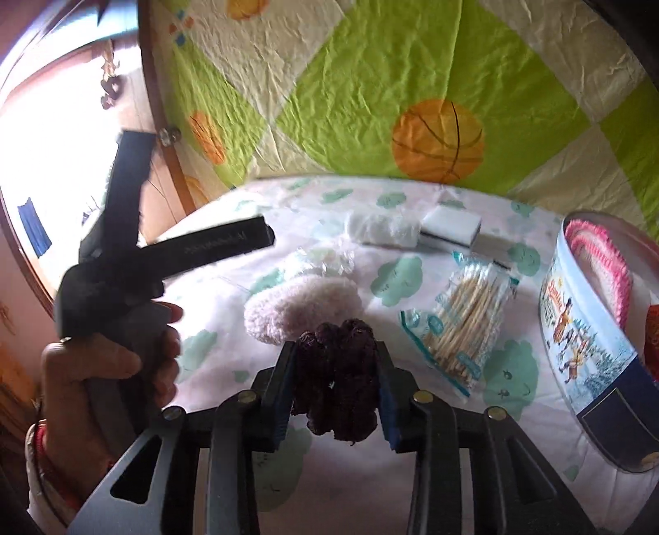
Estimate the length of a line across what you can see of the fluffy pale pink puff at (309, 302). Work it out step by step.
True size ≈ 8.5 cm
Edges: (244, 324), (356, 287)
Apparent size = √((356 − 244)² + (324 − 287)²) = 118 px
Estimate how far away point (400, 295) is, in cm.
21.0
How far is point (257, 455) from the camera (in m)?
0.122
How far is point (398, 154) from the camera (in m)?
0.365
